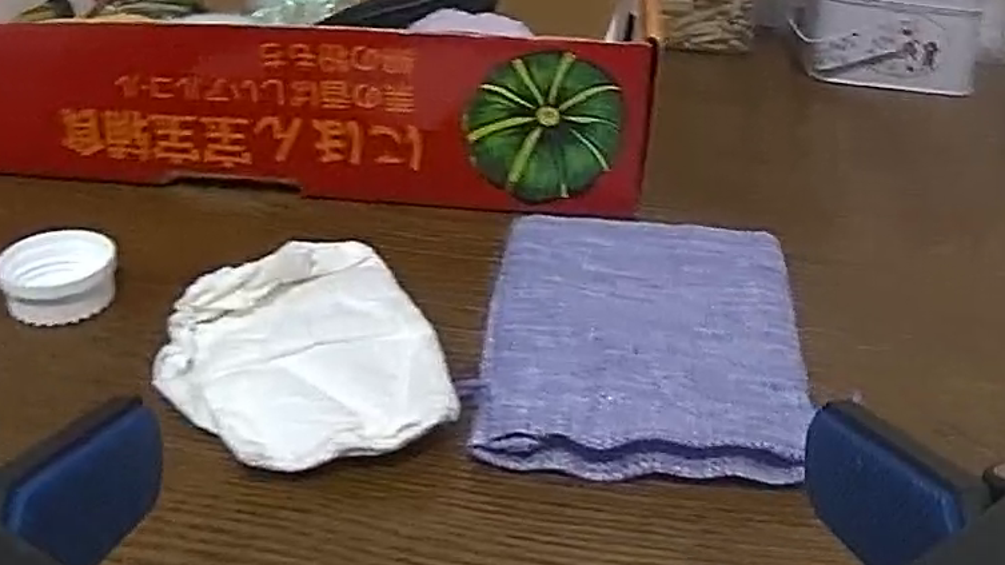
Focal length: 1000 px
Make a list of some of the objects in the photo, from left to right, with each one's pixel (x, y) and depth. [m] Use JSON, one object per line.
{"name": "white crumpled cloth", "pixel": [303, 355], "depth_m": 0.261}
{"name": "purple folded cloth", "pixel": [613, 350], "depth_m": 0.276}

